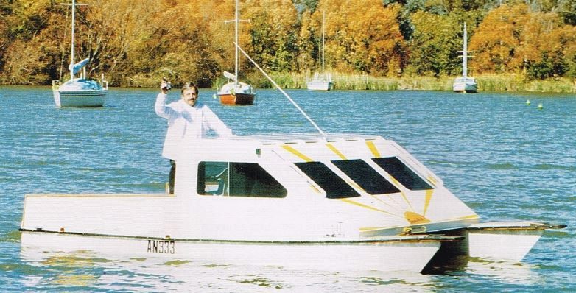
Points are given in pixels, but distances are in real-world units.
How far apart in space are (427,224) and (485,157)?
67.6 ft

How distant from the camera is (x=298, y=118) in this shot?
58.5m

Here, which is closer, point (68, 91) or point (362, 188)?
point (362, 188)

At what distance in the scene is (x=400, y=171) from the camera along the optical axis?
15.2 metres

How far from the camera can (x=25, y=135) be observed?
44.1 m

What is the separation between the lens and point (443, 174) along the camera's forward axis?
28.7m

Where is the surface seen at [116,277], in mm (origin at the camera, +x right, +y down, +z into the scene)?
(-2211, 1690, 15094)

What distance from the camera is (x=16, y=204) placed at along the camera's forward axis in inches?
861

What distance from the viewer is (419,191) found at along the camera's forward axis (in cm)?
1498

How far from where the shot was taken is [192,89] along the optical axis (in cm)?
1534

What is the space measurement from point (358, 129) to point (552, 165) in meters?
18.3

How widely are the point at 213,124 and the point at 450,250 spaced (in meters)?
3.50

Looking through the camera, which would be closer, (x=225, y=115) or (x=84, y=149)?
(x=84, y=149)

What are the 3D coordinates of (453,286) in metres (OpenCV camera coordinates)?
(2.05, 1.74, 14.59)

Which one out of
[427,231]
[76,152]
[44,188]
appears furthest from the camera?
[76,152]

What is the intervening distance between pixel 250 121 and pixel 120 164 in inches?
948

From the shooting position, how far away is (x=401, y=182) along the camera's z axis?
1498 cm

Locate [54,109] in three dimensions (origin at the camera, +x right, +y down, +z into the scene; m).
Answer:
(-12.90, -2.05, 64.75)

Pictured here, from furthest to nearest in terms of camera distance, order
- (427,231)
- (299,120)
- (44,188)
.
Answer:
(299,120), (44,188), (427,231)

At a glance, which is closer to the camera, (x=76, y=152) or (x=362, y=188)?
(x=362, y=188)

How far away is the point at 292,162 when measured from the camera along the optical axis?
1463cm

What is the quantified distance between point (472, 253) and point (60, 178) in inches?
583

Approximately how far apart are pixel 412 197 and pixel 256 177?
1976 millimetres
